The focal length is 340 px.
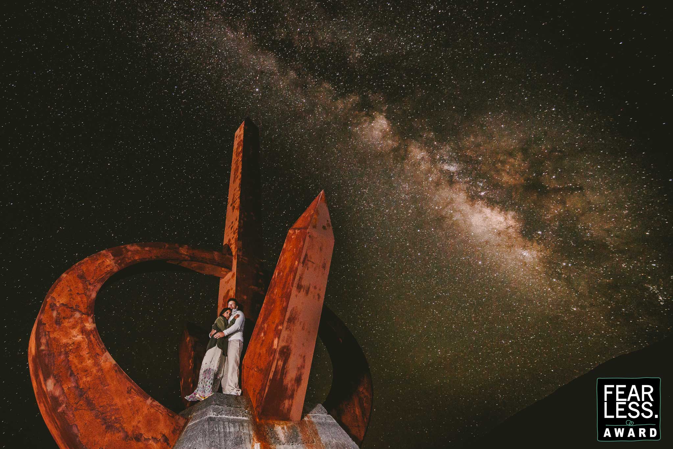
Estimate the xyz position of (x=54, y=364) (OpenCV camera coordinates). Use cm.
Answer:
(-240, 119, 285)

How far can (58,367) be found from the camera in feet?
9.35

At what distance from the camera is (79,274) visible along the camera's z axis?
3578 millimetres

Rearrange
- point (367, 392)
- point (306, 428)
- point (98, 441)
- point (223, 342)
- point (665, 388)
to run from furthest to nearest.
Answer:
point (665, 388)
point (367, 392)
point (223, 342)
point (306, 428)
point (98, 441)

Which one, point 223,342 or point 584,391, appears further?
point 584,391

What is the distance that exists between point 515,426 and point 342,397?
4102 centimetres

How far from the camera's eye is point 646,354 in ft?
90.2

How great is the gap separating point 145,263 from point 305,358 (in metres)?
2.67

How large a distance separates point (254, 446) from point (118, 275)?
2751 millimetres

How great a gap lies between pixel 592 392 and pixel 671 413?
20400 mm

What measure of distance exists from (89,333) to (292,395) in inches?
79.3

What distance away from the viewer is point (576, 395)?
113 feet

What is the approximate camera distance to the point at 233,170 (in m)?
7.30

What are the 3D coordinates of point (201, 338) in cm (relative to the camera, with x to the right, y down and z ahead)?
(-212, 180, 528)

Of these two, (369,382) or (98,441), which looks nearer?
(98,441)

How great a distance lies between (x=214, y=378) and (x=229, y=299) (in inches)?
48.7

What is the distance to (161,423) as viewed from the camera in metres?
2.91

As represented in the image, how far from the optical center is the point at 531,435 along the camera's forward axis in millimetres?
31562

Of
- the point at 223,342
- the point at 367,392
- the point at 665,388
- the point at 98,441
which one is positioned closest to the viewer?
the point at 98,441

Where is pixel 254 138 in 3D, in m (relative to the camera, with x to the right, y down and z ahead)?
(-1.93, -2.02, 7.88)

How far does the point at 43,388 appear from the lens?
8.98 ft

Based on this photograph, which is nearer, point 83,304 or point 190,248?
point 83,304

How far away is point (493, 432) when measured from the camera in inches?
1516
